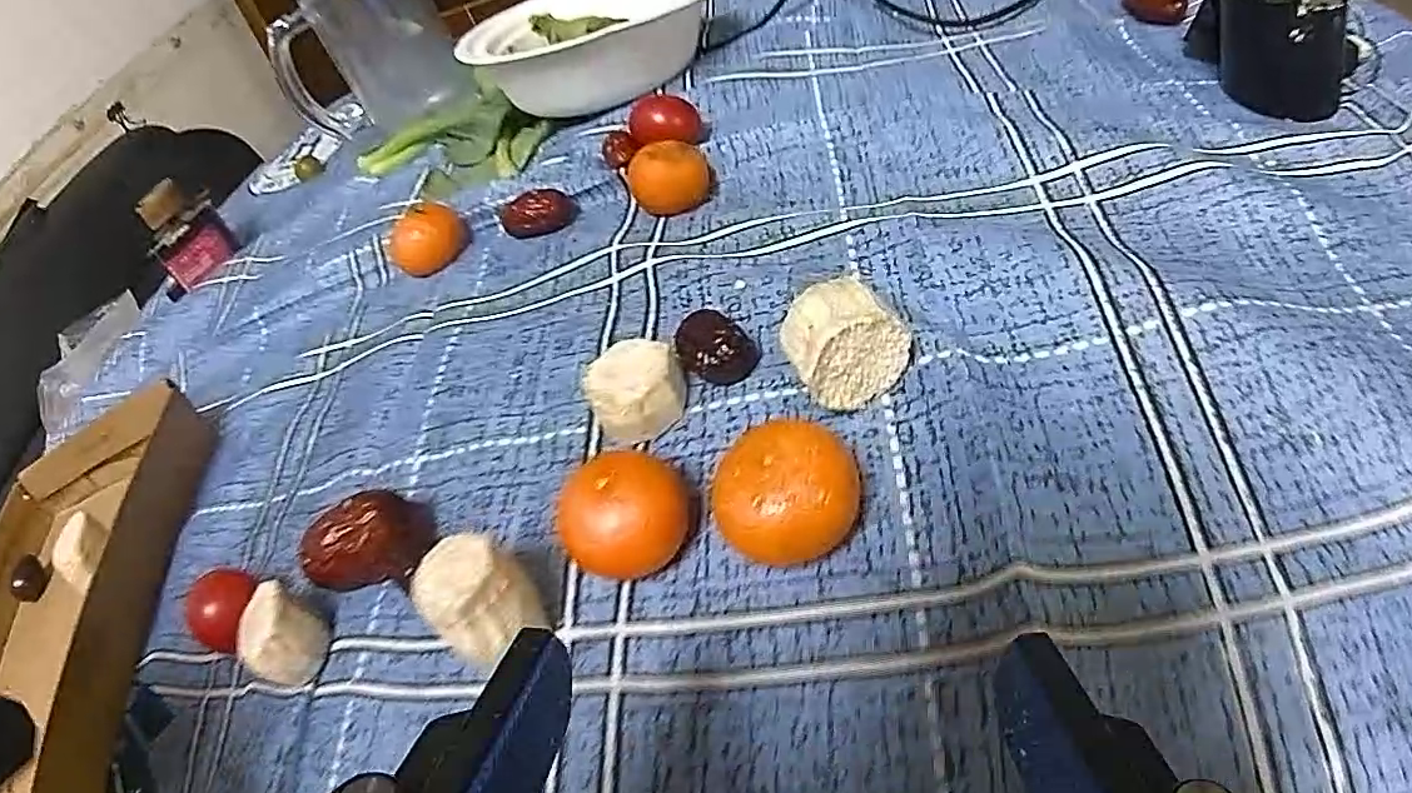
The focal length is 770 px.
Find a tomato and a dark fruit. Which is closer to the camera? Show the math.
Tomato: pixel (218, 596), depth ~ 19.6 cm
Dark fruit: pixel (712, 348), depth ~ 21.9 cm
Compare the depths: 19.6 < 21.9
Closer: tomato
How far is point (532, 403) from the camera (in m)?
0.245
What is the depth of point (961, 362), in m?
0.201
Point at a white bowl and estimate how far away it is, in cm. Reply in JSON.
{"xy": [629, 59], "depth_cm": 34.9}
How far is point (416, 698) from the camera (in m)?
0.183
